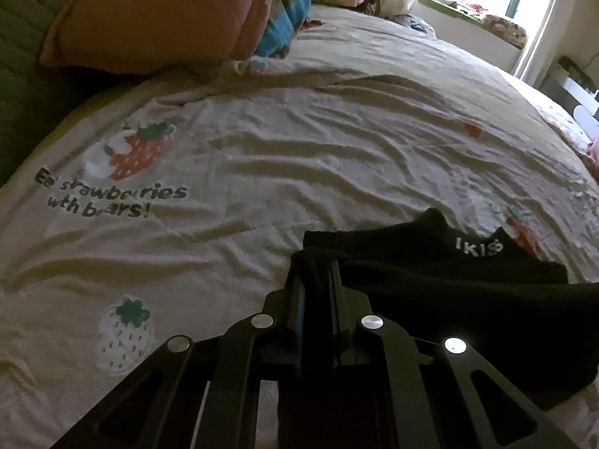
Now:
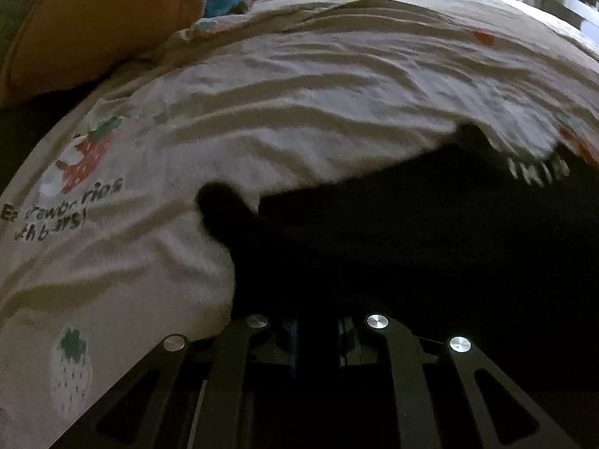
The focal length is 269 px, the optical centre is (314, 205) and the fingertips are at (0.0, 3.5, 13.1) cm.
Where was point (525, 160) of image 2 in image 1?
[469, 238]
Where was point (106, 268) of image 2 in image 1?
[177, 259]
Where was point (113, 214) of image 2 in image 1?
[180, 217]
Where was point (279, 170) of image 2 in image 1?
[311, 217]
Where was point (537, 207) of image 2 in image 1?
[463, 270]
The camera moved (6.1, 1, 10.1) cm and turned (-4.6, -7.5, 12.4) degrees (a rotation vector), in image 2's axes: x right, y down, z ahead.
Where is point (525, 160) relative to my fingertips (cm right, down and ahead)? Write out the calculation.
Same point in image 1: (469, 238)
Lens distortion: too large to triangulate
Estimated depth ≈ 17.4 cm
Right of the camera ≈ 17.8 cm
Down from the camera ≈ -3.8 cm
Offset = (right, down, depth) - fingertips = (17.8, -3.8, 17.4) - (0.0, 3.5, 13.1) = (17.8, -7.3, 4.3) cm
Between the fingers? no
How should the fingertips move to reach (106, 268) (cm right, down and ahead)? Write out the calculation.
Same point in image 1: (177, 259)
Lens distortion: too large to triangulate
Estimated depth ≈ 14.6 cm
Right of the camera ≈ -14.9 cm
Down from the camera ≈ 4.5 cm
Offset = (right, down, depth) - fingertips = (-14.9, 4.5, 14.6) - (0.0, 3.5, 13.1) = (-14.9, 1.0, 1.5) cm
Between the fingers? no
